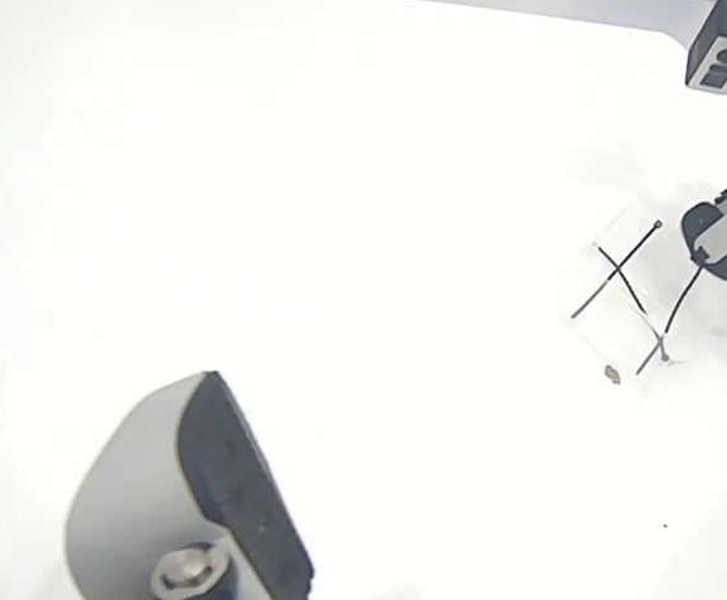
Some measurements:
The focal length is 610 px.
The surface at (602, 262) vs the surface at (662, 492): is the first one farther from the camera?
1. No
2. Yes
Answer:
2. Yes
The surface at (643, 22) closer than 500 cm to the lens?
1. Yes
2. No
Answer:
1. Yes
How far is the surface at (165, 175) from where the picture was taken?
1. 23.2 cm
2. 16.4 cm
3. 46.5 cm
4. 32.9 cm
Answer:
4. 32.9 cm
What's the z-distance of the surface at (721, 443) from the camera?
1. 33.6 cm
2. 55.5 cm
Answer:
1. 33.6 cm
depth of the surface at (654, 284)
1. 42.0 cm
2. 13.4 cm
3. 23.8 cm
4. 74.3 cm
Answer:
1. 42.0 cm
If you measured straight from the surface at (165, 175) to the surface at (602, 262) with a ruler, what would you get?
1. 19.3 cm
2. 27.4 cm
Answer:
2. 27.4 cm
